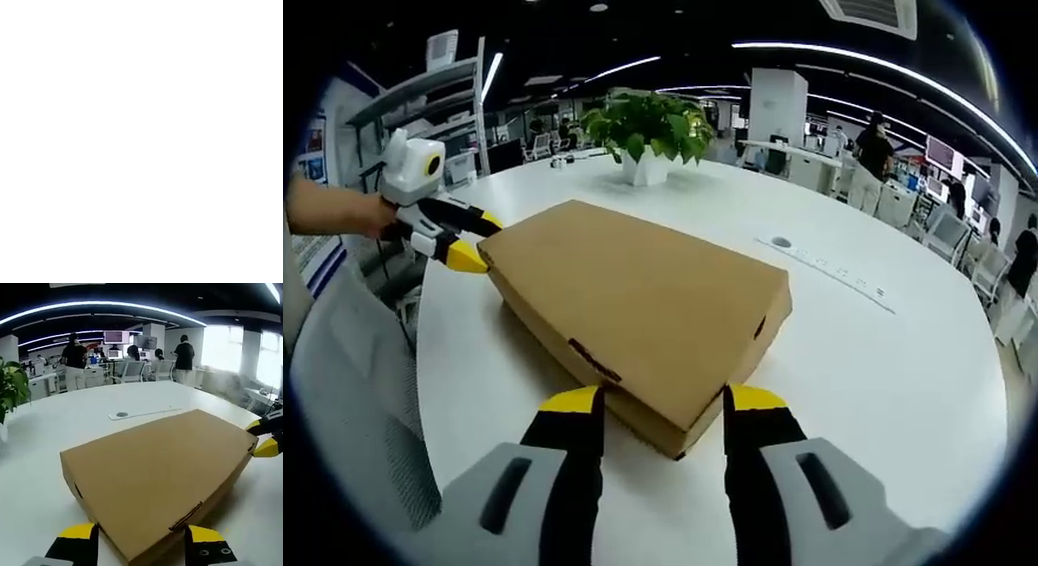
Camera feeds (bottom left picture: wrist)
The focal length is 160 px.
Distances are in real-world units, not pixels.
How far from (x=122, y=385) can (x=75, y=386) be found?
6.149 ft

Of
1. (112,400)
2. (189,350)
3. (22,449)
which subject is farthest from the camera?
(189,350)

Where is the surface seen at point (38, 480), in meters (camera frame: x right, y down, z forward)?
(-0.203, 0.100, 0.245)

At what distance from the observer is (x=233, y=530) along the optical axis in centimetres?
16.1

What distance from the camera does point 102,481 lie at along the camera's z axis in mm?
130

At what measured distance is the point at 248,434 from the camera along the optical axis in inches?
9.65

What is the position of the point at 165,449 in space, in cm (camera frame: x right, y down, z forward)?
(2.7, 2.8, 17.8)

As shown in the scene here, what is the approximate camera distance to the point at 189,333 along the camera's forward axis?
4898mm

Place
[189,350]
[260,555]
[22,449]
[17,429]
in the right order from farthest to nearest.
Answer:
[189,350] → [17,429] → [22,449] → [260,555]

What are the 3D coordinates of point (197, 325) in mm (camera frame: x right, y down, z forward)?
(1885, -3601, 4492)

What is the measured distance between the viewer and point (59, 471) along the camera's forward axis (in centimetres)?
27.5

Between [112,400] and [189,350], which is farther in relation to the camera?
[189,350]

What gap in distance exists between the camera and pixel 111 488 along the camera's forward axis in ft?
0.403

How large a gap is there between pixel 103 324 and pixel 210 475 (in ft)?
21.699

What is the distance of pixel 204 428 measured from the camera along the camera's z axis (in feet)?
0.772

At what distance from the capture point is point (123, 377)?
8.454 ft

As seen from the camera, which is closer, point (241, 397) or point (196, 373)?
point (241, 397)

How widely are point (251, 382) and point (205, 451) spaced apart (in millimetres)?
4548

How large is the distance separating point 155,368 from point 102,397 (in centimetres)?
265.8

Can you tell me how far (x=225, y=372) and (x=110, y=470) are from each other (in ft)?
16.304

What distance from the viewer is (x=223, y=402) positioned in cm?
81.6

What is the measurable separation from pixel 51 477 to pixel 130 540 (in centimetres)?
24.3

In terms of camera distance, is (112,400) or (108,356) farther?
(108,356)
